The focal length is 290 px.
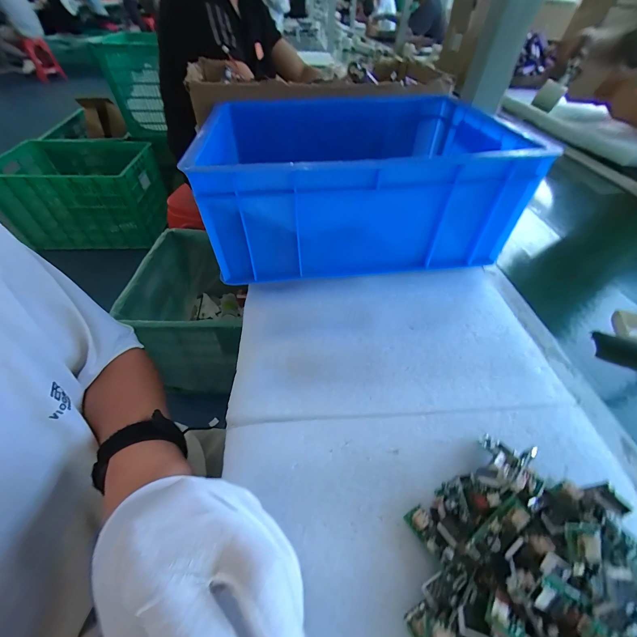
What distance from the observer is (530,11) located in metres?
0.331

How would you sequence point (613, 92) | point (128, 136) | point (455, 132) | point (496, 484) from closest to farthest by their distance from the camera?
point (496, 484) → point (455, 132) → point (613, 92) → point (128, 136)

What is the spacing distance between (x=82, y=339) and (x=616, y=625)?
383 millimetres

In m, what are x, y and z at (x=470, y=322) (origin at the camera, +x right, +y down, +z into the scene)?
(0.151, 0.004, 0.284)

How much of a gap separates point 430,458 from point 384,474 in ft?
0.115

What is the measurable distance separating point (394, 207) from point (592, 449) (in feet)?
0.812

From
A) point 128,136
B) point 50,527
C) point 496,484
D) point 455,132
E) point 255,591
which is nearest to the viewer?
point 255,591

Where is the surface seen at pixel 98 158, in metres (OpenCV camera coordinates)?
(-1.286, -0.936, 1.668)

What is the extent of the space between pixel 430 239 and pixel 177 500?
0.320 meters

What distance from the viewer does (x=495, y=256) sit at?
13.13 inches

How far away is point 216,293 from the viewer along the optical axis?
1.250m

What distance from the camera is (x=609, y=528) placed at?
14.5cm

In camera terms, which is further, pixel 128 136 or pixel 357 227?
pixel 128 136

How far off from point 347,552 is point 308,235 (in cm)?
25.8

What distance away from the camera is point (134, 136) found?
5.890 feet

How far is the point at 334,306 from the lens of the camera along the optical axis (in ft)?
0.986

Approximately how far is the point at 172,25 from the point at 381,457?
1116 millimetres

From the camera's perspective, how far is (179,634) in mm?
101

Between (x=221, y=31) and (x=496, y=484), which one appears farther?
(x=221, y=31)

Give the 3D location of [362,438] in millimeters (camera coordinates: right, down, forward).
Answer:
(32, 87, 208)

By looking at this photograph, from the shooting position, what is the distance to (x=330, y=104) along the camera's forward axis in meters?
0.418

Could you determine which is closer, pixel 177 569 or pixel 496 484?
pixel 177 569

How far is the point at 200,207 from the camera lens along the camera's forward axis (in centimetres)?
25.7
